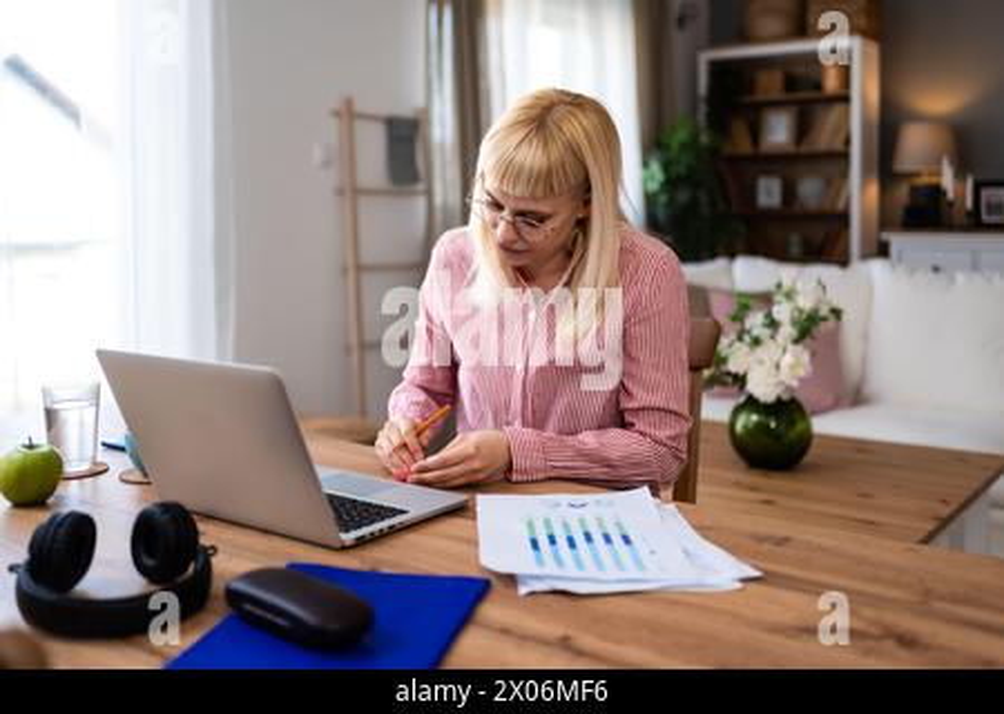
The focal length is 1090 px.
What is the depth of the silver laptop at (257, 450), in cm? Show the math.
Opposite edges: (118, 408), (465, 500)
True size ≈ 37.0 cm
Apparent size = √((465 - 118)² + (500 - 408)²) = 359 px
Depth = focal length × true size / apparent size = 1090 × 37.0 / 359 = 112.3 cm
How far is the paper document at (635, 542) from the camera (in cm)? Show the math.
Opposite edges: (480, 565), (737, 558)
True size ≈ 24.7 cm
Apparent size = √((737 - 480)² + (565 - 558)²) = 257 px
Depth = focal length × true size / apparent size = 1090 × 24.7 / 257 = 104.8 cm
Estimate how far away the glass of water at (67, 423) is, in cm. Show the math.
Opposite edges: (72, 380), (71, 478)
True size ≈ 12.9 cm
Apparent size = √((72 - 71)² + (478 - 380)²) = 98 px
Depth = focal length × true size / apparent size = 1090 × 12.9 / 98 = 143.5 cm
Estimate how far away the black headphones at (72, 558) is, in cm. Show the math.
Opposite edges: (10, 569), (215, 550)
True size ≈ 16.9 cm
Apparent size = √((215 - 10)² + (569 - 550)²) = 206 px
Depth = focal length × true size / apparent size = 1090 × 16.9 / 206 = 89.4 cm
